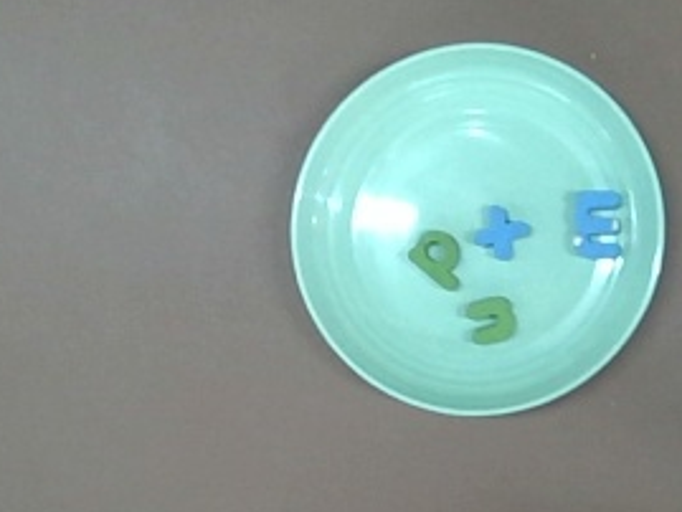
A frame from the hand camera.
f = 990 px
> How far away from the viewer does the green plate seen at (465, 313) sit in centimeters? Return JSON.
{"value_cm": 55.1}
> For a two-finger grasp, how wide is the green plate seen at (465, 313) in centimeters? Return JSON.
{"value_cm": 19.9}
